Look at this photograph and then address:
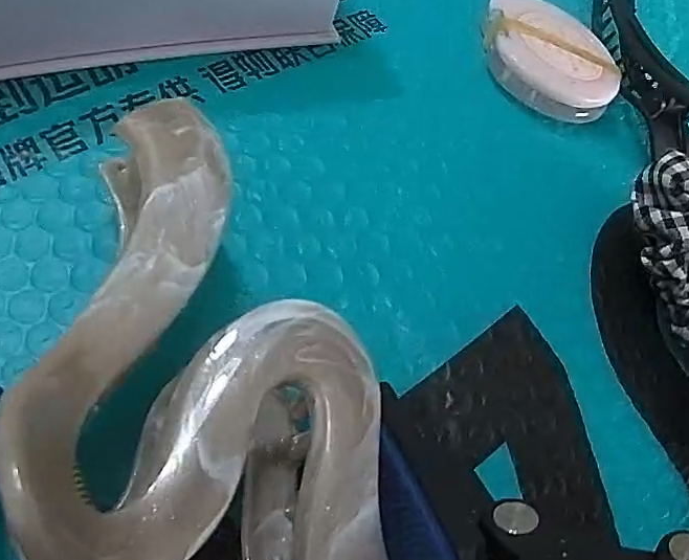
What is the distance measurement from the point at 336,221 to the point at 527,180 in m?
0.063

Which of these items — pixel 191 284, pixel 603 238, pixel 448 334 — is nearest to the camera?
pixel 191 284

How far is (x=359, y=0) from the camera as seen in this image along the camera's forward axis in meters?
0.201

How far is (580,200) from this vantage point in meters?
0.185

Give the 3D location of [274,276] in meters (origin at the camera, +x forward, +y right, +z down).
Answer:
(0.144, -0.016, -0.001)

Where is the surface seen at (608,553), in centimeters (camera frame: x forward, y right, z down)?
(8.1, 4.0, 3.8)

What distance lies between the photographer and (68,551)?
7.3 cm

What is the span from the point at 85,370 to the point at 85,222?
60mm

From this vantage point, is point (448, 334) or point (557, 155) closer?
point (448, 334)

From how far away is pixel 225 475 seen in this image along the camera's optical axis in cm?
8.9

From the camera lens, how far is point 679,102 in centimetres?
18.9

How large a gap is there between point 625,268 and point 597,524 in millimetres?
74

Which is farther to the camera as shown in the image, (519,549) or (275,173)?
(275,173)

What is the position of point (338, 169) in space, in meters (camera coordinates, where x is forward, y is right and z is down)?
(0.163, -0.001, -0.028)

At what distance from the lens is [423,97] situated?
0.186 metres

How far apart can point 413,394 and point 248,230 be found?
53 millimetres

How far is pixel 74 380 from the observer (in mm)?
84

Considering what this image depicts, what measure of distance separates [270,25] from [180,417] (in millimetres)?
124

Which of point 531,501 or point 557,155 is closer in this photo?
point 531,501

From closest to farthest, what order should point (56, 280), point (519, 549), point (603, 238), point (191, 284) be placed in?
1. point (519, 549)
2. point (191, 284)
3. point (56, 280)
4. point (603, 238)

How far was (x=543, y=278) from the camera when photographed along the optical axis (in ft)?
0.545

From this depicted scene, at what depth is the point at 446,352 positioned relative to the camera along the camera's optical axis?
0.148 m

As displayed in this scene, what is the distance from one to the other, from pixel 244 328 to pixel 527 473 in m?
0.081
